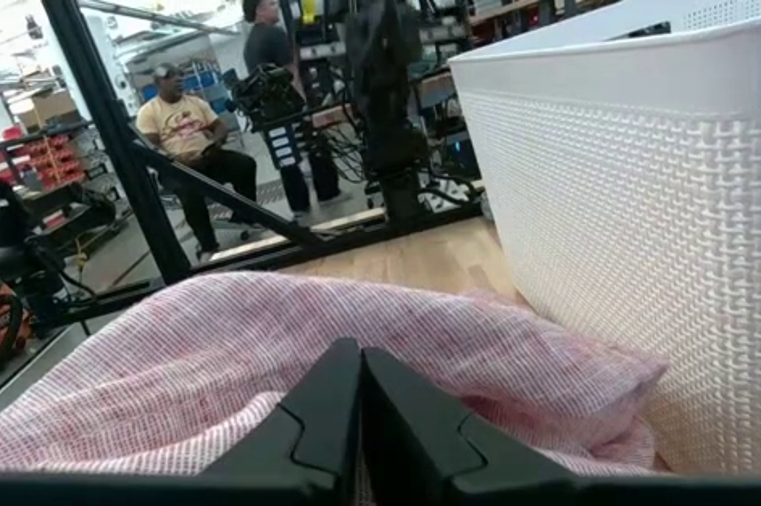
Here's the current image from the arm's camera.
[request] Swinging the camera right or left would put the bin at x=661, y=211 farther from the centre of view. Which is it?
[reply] left
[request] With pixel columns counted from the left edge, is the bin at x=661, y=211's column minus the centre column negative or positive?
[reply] positive
